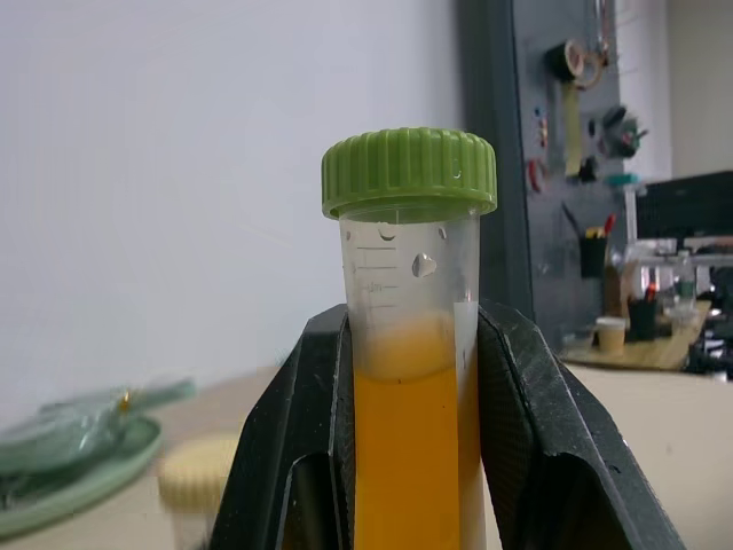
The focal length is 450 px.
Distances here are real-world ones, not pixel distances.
The distance separating the spot at pixel (352, 350) and the spot at pixel (24, 474) is roughly forty centimetres.
The distance from the camera to the spot at pixel (115, 445) is forty-one centimetres.
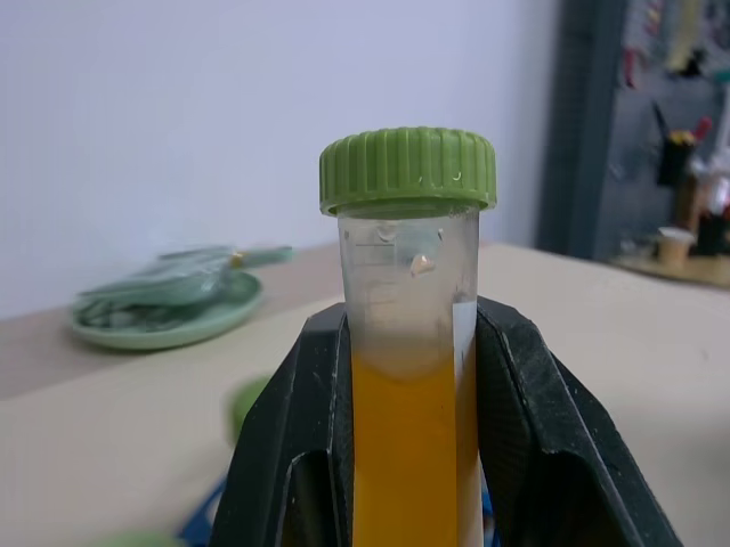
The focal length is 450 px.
The distance separating the spot at pixel (358, 206) and the spot at pixel (210, 308) is roughly forty-three centimetres.
The distance from the camera to the spot at pixel (322, 188) is eight centimetres.
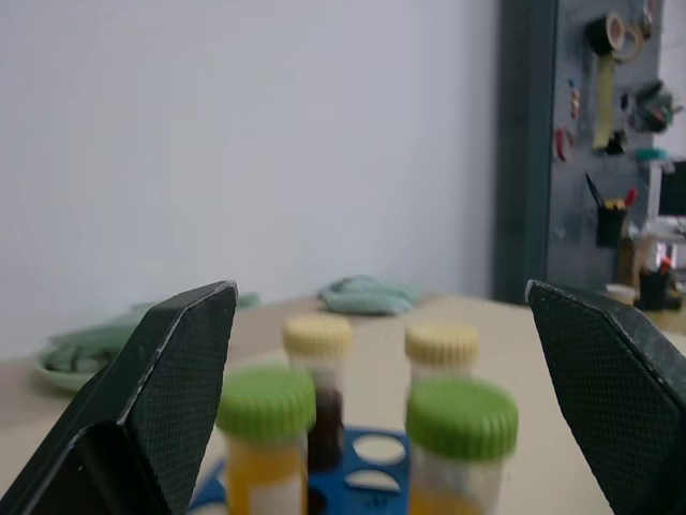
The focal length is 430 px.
The distance separating the spot at pixel (466, 364) and the spot at pixel (254, 372) is roughly nine centimetres.
The distance from the camera to the spot at pixel (436, 466) is thirteen centimetres.
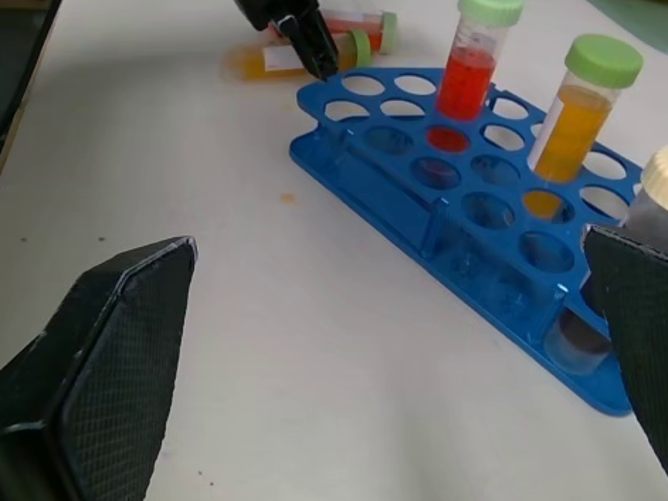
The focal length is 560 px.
The distance separating the spot at pixel (322, 376) and the spot at pixel (247, 246) is roughly nine centimetres.
The distance from the camera to the spot at pixel (455, 179) is thirty centimetres.
